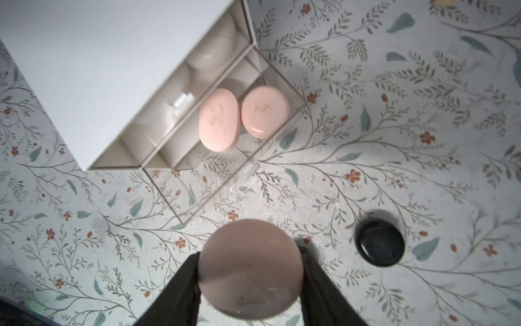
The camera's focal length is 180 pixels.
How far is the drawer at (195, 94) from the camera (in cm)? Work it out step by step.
True size ≈ 15.0 cm
Opposite edges: (131, 169), (252, 29)
Size in the image = √((252 − 131)² + (169 − 29)²) = 185 px
Distance = focal length × true size ÷ size in the image = 180 × 15.0 ÷ 185 = 14.6 cm
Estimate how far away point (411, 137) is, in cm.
21.8
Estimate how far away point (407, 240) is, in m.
0.214
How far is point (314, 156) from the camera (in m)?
0.238
